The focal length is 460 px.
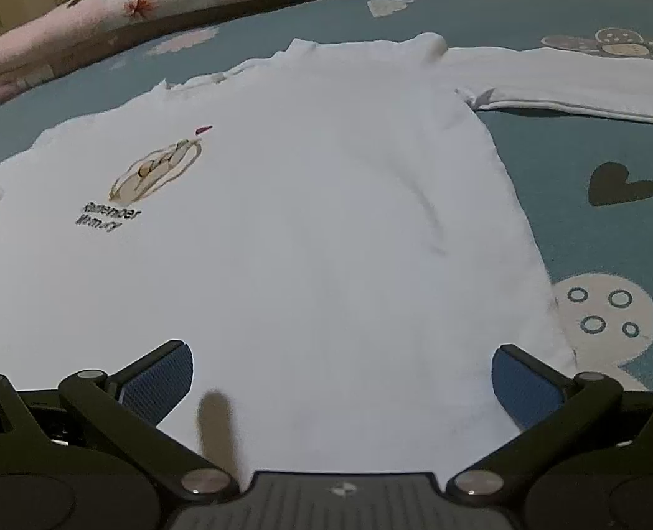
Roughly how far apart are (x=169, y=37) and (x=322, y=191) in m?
0.82

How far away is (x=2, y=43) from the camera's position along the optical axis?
910 millimetres

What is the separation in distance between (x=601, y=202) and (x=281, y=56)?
0.38m

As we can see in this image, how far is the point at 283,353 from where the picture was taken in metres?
0.17

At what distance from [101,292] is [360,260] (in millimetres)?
140

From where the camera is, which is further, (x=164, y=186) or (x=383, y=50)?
(x=383, y=50)

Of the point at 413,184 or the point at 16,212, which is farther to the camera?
the point at 16,212

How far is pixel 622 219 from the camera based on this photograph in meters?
0.18

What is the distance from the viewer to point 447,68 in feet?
1.12

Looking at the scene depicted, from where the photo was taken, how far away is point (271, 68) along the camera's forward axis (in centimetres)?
44.5

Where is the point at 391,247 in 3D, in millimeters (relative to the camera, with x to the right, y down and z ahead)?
(28, -8, 203)

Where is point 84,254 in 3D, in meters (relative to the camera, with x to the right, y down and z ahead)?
(-0.152, -0.005, 0.263)

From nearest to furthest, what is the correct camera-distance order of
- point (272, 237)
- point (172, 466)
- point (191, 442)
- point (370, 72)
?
point (172, 466)
point (191, 442)
point (272, 237)
point (370, 72)

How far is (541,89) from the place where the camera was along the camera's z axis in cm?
26.9

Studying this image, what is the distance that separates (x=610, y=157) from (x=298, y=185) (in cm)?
17.6

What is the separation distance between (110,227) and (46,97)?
723mm

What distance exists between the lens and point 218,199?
0.879 feet

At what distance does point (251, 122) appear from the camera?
346 millimetres

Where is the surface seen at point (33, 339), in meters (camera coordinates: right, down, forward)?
(-0.158, 0.042, 0.213)

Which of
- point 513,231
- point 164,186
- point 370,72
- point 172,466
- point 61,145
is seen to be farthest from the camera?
point 61,145

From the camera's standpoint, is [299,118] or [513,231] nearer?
[513,231]

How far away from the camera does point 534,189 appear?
0.687 feet

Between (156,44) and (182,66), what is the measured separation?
0.31 m
